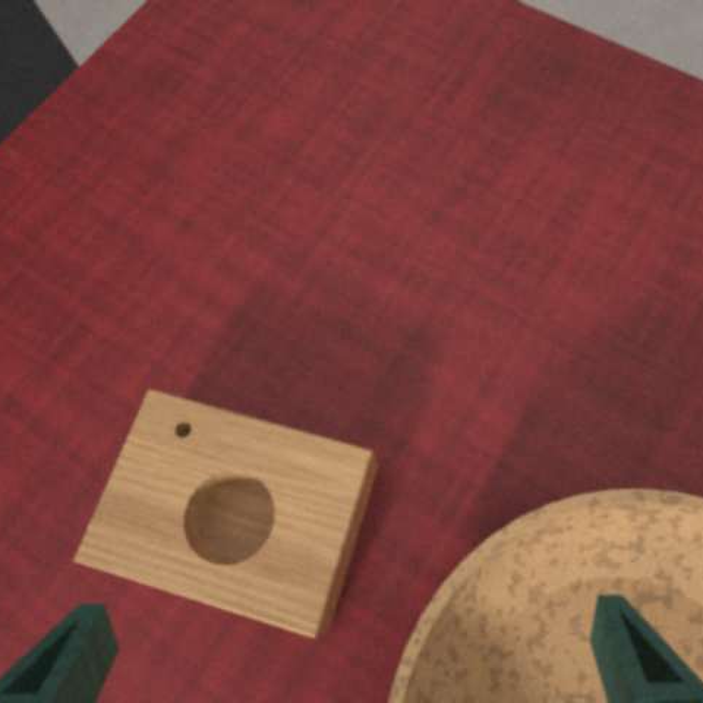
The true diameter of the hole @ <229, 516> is 1.0 inches.
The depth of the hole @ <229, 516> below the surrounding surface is 0.6 inches.
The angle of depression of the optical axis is 69°.
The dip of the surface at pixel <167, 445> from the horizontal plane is 0°.
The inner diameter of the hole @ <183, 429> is 0.2 inches.
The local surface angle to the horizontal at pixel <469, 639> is 36°.
